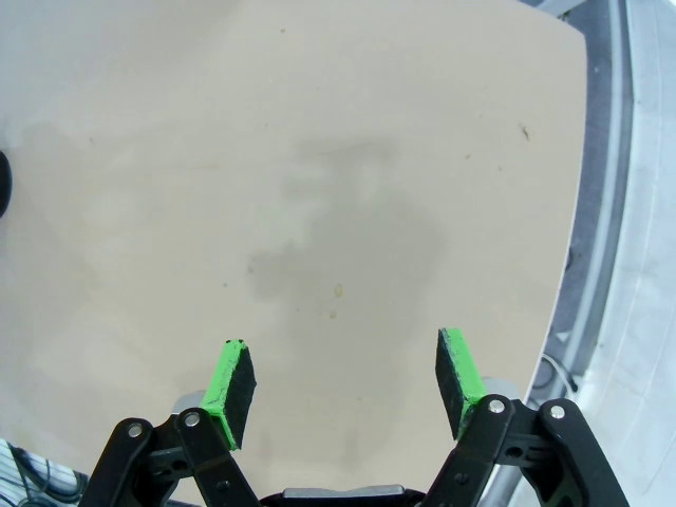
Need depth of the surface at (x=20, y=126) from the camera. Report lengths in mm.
272 mm

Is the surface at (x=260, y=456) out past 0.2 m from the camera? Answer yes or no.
Yes

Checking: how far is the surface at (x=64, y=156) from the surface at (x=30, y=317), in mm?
173 mm

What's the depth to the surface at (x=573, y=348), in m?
1.075 m

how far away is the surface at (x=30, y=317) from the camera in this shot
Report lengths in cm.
30.7 cm

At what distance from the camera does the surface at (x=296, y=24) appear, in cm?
28.3 cm

